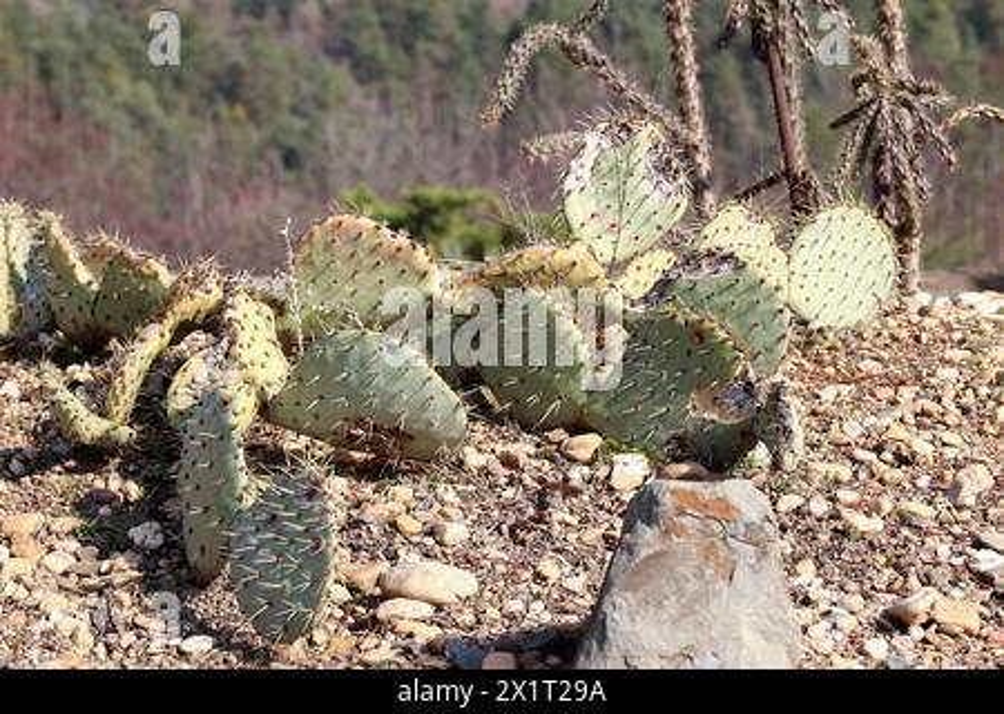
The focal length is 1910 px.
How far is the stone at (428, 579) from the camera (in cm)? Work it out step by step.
Edges: (382, 574), (477, 589)
Actual size ≈ 19.7 cm
Size in pixels = √((477 − 382)² + (589 − 574)²) = 96 px
Distance from the camera = focal length × actual size / size in pixels = 1910 × 19.7 / 96 = 391.9 cm
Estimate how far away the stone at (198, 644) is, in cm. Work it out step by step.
Edges: (178, 646), (214, 643)
Actual size ≈ 7.1 cm
Size in pixels = √((214 − 178)² + (646 − 643)²) = 36 px
Distance from the camera = focal length × actual size / size in pixels = 1910 × 7.1 / 36 = 376.7 cm
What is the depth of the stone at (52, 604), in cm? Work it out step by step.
Edges: (38, 603), (69, 603)
Actual size ≈ 6.3 cm
Size in pixels = 69 − 38 = 31 px
Distance from the camera = focal length × actual size / size in pixels = 1910 × 6.3 / 31 = 388.2 cm
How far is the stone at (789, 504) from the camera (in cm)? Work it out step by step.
Edges: (774, 505), (804, 501)
Actual size ≈ 6.6 cm
Size in pixels = √((804 − 774)² + (505 − 501)²) = 30 px
Distance from the camera = focal length × actual size / size in pixels = 1910 × 6.6 / 30 = 420.2 cm
